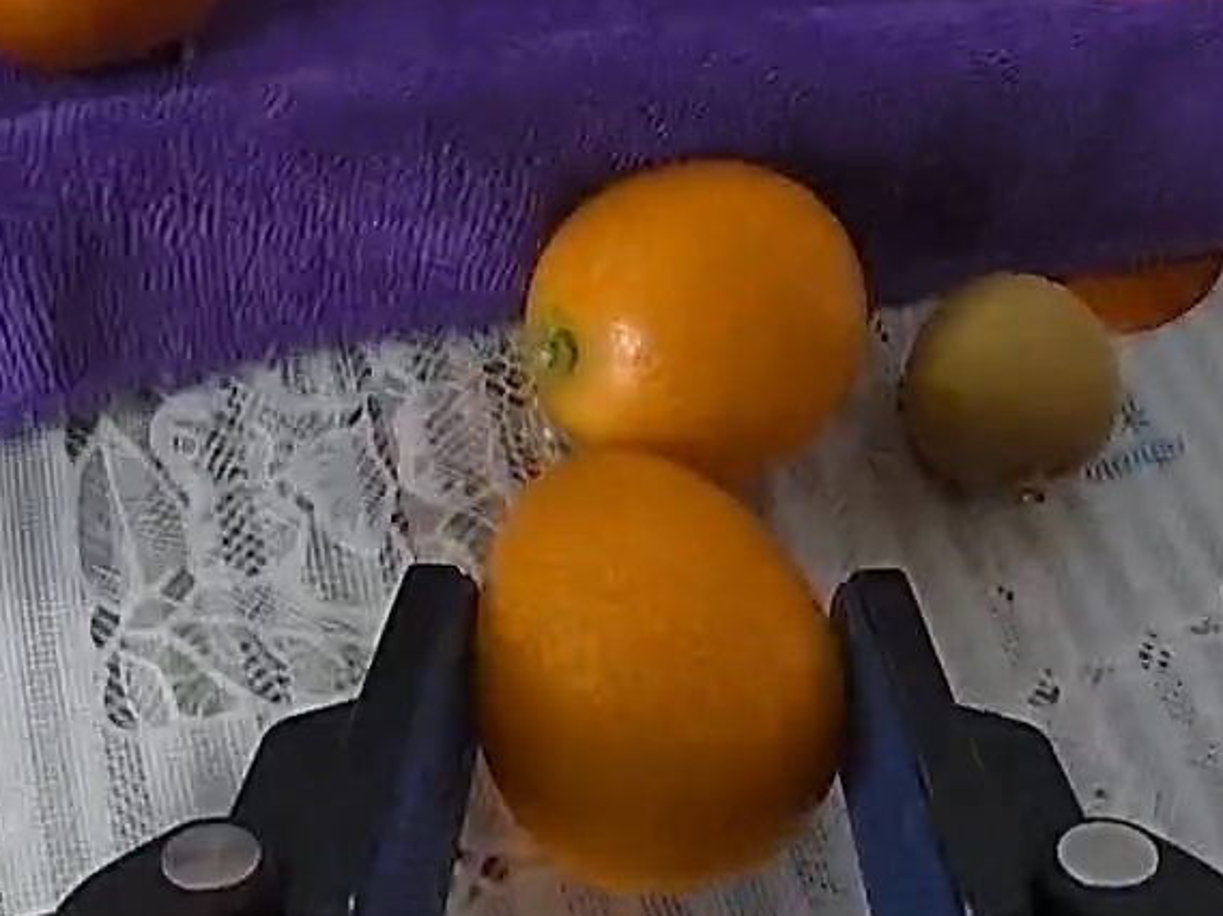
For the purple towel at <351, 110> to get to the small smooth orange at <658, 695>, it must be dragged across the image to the right.
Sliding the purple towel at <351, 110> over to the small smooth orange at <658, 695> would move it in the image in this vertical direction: down.
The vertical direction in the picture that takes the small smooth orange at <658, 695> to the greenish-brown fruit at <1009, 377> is up.
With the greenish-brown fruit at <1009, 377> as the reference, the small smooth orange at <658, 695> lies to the left in the picture.
